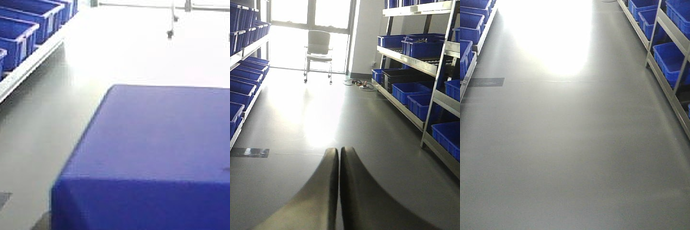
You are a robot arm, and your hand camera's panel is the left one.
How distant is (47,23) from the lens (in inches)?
132.16

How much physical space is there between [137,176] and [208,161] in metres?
0.012

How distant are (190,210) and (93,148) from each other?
0.88 inches

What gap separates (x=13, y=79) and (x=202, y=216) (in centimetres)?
284.0

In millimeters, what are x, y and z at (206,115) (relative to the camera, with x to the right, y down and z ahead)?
(17, 0, 111)

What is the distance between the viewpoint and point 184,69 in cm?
358.6

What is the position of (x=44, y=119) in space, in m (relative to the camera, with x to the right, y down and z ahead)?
(-0.333, 0.022, 2.882)

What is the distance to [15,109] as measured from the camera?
118.78 inches

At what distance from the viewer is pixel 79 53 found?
156.24 inches

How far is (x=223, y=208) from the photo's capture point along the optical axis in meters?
0.082

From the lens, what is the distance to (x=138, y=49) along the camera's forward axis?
4018 millimetres

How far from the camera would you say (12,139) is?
2671 mm

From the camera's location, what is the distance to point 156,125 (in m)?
0.106

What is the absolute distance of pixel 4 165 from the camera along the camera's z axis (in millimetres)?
2452

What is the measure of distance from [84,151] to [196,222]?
25mm

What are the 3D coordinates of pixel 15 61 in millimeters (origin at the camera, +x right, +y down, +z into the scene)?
(-470, -259, 2900)
